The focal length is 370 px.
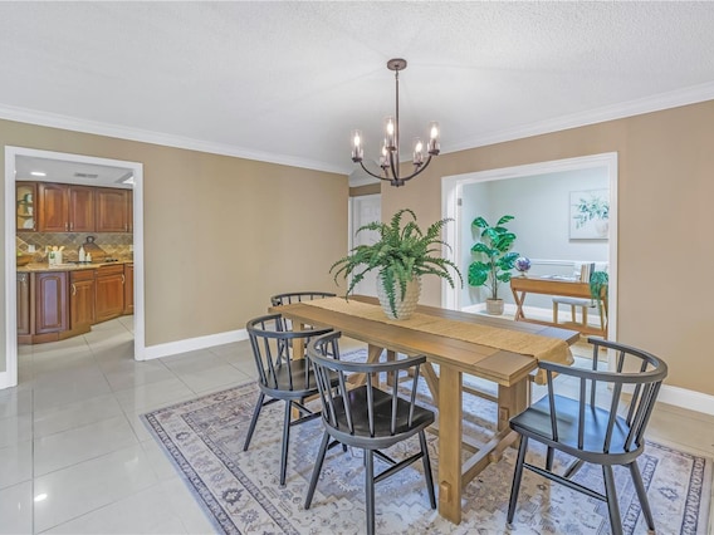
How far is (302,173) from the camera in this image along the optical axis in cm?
511

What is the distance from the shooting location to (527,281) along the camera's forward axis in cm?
522

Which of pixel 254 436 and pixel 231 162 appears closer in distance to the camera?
pixel 254 436

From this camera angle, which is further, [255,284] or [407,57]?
[255,284]

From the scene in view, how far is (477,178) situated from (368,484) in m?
3.51

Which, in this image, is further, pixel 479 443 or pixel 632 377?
pixel 479 443

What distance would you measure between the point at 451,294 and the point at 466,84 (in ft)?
8.08

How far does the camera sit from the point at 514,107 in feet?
10.1

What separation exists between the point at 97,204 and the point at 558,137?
21.5ft

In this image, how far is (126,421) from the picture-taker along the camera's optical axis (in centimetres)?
258

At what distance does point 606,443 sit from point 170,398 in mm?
2923

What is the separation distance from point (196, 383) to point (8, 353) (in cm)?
161

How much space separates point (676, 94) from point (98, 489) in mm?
4483

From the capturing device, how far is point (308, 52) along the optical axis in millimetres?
2185

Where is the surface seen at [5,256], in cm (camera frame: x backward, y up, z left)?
(-315, 9, 299)

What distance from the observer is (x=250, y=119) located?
340 centimetres

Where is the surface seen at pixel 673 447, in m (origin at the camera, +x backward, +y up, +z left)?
(-2.23, -1.10, -1.94)

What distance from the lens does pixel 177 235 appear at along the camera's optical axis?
13.3 ft

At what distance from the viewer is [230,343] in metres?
4.47

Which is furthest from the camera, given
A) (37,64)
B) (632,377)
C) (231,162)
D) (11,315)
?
(231,162)

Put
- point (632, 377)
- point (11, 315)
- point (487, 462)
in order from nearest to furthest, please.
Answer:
point (632, 377), point (487, 462), point (11, 315)

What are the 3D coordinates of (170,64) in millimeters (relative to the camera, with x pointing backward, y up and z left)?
(-2334, 1288, 1183)

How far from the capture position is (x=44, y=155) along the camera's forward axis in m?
3.28
